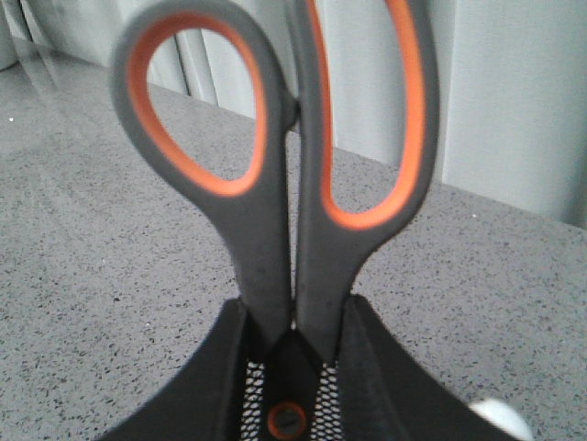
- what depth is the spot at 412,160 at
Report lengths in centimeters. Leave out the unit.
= 9.5
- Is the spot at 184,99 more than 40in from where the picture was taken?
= no
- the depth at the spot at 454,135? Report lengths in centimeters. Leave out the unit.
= 36.1
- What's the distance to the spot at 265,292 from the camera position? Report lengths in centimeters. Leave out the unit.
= 10.0
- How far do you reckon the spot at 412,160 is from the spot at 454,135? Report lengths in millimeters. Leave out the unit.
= 288
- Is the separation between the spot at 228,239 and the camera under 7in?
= yes
